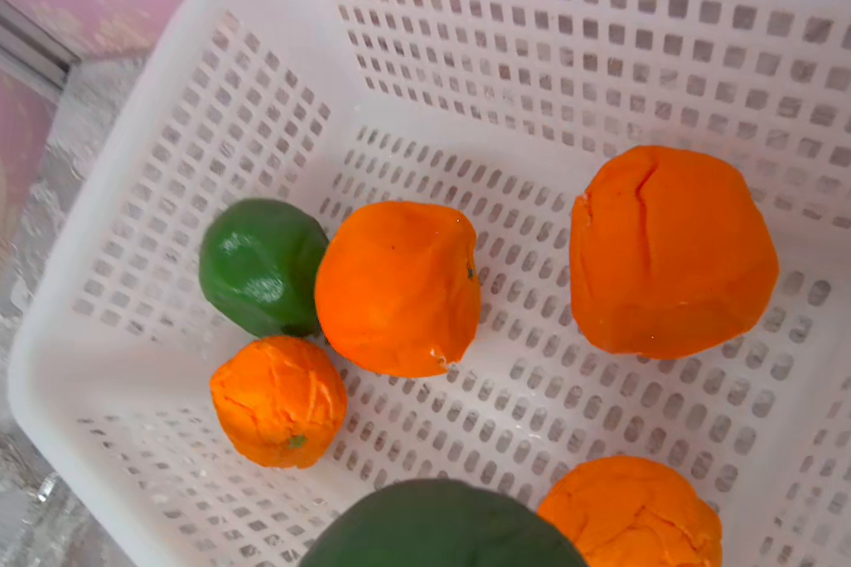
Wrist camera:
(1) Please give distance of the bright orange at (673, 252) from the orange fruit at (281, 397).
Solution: 17.1cm
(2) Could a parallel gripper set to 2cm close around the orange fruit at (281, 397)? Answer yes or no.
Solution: no
